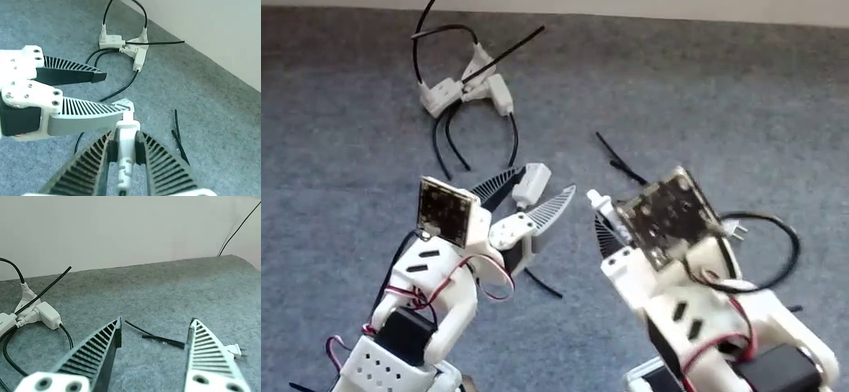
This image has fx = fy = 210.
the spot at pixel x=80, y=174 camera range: 89 mm.
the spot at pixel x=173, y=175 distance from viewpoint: 87 mm.
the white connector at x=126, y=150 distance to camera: 119 mm.
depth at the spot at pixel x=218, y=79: 486 mm.
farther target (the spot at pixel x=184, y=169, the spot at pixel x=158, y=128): The spot at pixel x=158, y=128.
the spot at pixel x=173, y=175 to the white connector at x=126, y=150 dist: 38 mm.
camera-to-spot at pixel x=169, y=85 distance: 440 mm.
